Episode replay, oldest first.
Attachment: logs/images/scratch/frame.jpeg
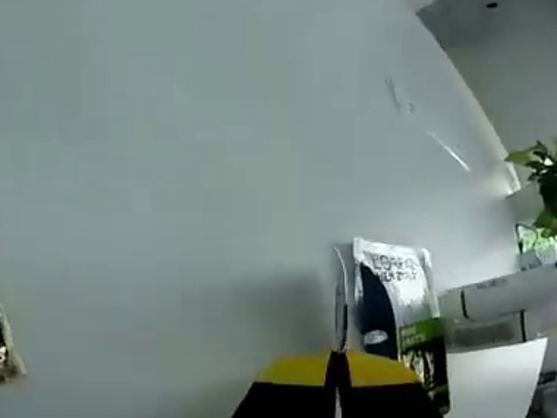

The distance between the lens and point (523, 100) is 181.0 cm.
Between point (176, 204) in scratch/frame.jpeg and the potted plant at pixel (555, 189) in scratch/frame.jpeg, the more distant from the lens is the potted plant at pixel (555, 189) in scratch/frame.jpeg.
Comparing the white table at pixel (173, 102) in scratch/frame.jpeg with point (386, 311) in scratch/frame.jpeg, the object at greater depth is point (386, 311) in scratch/frame.jpeg.
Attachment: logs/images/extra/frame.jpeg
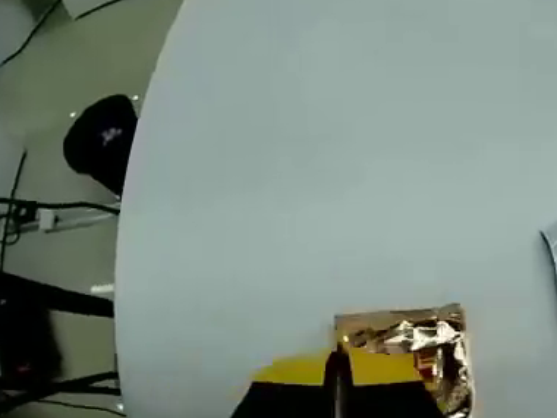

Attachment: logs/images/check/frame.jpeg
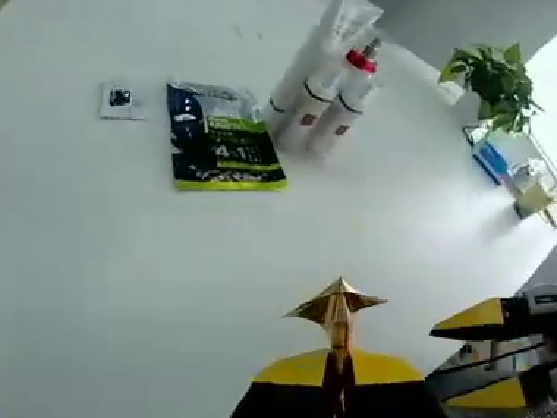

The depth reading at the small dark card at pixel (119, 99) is 26.6 cm.
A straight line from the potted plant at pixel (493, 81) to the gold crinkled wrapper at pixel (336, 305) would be 108.8 cm long.
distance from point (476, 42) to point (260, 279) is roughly 272.9 cm
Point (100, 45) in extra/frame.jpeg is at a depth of 143.2 cm.
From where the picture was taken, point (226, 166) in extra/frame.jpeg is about 15.2 cm away.
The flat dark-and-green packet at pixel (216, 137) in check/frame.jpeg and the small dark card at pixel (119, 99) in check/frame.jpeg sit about 11.1 cm from each other.
